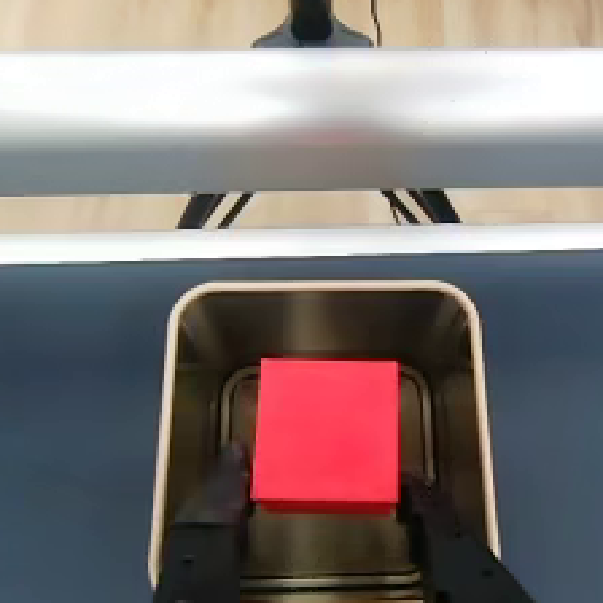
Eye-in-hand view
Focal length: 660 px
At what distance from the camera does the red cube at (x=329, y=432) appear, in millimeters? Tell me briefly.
From where the picture was taken, the red cube at (x=329, y=432) is about 150 mm away.
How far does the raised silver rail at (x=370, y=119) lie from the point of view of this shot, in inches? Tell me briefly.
The raised silver rail at (x=370, y=119) has a depth from the camera of 6.6 in.
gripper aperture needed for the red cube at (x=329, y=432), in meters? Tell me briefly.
Measured across, the red cube at (x=329, y=432) comes to 0.032 m.
